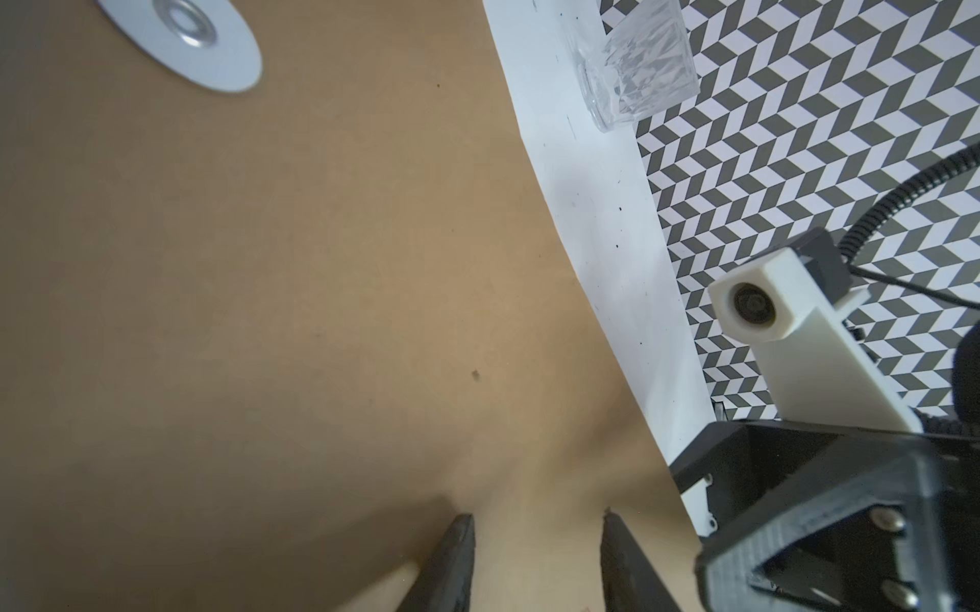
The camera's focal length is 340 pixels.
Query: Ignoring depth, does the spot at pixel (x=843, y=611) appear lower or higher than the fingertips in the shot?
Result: lower
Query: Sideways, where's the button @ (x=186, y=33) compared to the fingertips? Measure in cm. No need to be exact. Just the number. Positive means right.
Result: -7
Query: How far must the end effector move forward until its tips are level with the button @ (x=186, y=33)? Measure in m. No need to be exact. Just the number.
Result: 0.03
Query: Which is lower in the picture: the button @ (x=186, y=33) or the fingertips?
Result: the fingertips
